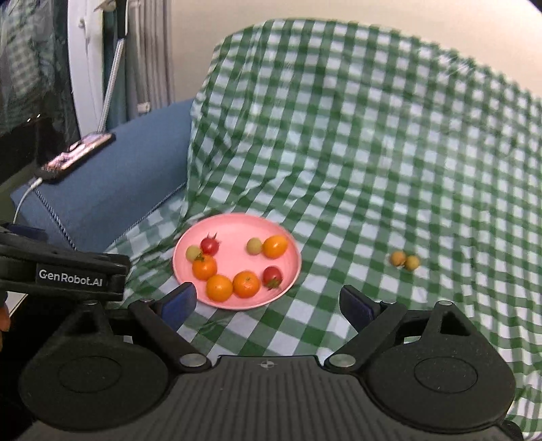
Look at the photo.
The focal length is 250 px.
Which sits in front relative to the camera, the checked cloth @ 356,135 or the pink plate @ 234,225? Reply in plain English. Of the two, the checked cloth @ 356,135 and the pink plate @ 234,225, the one nearest the camera is the pink plate.
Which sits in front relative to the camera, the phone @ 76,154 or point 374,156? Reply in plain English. Of the two, the phone @ 76,154 and point 374,156, the one nearest the camera is the phone @ 76,154.
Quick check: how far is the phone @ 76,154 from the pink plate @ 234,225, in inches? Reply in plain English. The estimated distance from the pink plate @ 234,225 to the phone @ 76,154 is 12.3 inches.
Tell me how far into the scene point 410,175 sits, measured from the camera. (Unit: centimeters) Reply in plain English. The camera sees point 410,175 at a depth of 55.8 centimeters.
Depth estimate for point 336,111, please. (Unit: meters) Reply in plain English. Point 336,111 is at a depth of 0.595 meters.
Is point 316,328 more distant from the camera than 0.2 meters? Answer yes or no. yes
